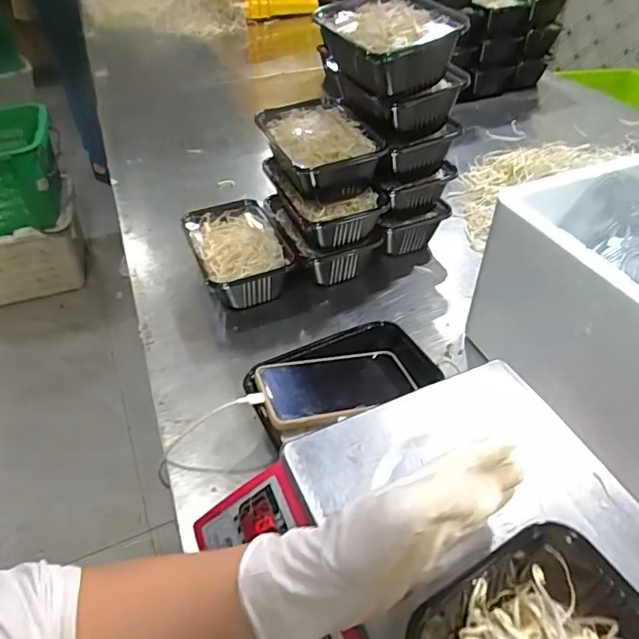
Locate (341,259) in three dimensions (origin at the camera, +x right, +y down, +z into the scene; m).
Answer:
(0.030, -0.084, 0.708)

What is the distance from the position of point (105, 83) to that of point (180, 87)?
22.8cm

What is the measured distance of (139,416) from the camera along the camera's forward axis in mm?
1610

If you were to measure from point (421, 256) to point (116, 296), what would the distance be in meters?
1.52

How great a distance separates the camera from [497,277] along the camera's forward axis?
548 millimetres

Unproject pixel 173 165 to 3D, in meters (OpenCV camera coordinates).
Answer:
(-0.290, -0.306, 1.001)

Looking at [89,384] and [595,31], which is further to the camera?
[595,31]

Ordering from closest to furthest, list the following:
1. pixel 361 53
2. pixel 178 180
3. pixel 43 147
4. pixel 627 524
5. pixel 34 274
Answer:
1. pixel 627 524
2. pixel 361 53
3. pixel 178 180
4. pixel 43 147
5. pixel 34 274

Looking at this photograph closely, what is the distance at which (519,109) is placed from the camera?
3.812 ft

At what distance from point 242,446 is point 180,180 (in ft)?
2.02

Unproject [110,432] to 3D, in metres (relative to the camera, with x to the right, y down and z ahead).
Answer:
(-0.644, 0.348, 1.570)

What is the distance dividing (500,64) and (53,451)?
159.2 centimetres

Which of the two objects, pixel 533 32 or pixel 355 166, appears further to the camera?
pixel 533 32

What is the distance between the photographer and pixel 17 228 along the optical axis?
1.77m

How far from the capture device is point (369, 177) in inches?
25.49

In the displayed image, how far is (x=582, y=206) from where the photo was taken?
1.817ft

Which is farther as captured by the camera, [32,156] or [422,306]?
[32,156]

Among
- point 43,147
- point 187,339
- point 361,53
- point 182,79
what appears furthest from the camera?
point 43,147

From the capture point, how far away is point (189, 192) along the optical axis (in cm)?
94.6

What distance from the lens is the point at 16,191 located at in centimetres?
175.0

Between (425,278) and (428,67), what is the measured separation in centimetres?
28.2

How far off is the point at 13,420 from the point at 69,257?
0.68 meters

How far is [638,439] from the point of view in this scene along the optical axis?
45.1 cm
